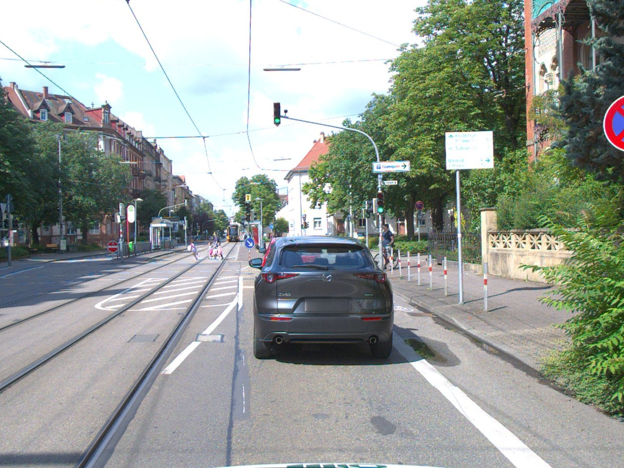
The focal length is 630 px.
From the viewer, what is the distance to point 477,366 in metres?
7.65

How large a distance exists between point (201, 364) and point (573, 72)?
8.43m

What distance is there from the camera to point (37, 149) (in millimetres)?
52391

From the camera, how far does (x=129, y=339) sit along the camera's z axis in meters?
9.28

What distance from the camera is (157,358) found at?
774 cm

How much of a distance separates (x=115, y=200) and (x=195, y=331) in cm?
6597

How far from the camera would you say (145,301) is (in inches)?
580

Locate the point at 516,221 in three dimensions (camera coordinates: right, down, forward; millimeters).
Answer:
(5879, -347, 18135)

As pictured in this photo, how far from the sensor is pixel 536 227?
17.1 metres

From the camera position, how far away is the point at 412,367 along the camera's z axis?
770cm

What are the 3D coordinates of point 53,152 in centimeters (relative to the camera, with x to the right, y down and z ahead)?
(-2596, -782, 6284)

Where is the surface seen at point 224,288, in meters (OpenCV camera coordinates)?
(-2.55, 1.49, 18.20)

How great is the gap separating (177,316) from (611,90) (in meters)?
8.96

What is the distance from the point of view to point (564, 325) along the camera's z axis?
250 inches

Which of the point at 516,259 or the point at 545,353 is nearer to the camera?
the point at 545,353

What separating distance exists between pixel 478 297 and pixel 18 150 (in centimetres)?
4159

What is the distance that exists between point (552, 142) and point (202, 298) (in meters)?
8.73

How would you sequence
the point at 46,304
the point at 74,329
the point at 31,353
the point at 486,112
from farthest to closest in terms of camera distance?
the point at 486,112, the point at 46,304, the point at 74,329, the point at 31,353

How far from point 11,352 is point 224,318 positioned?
4060mm

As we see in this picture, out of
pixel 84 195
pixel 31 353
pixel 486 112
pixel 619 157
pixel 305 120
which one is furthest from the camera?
pixel 84 195

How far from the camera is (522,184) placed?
66.5ft

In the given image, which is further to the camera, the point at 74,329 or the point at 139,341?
the point at 74,329

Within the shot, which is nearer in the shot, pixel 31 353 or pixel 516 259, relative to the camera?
pixel 31 353
